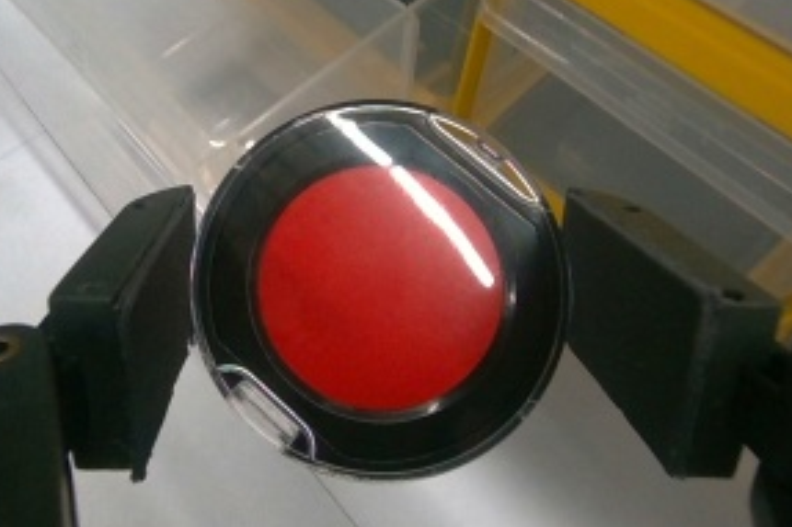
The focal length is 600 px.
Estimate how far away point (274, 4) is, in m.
0.254
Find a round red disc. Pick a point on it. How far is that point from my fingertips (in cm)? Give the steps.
Where the fingertips would meet: pixel (369, 235), depth ≈ 11.2 cm
Round red disc: pixel (382, 285), depth ≈ 8.2 cm
Forward = object depth - fingertip depth = 8.2 - 11.2 = -3.0 cm
Right of the fingertips ≈ -0.1 cm
Down from the fingertips ≈ 0.5 cm
Total distance = √(forward² + right² + down²) = √((-3.0)² + (-0.1)² + 0.5²) = 3.0 cm
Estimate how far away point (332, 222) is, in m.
0.084
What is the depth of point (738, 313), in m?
0.064
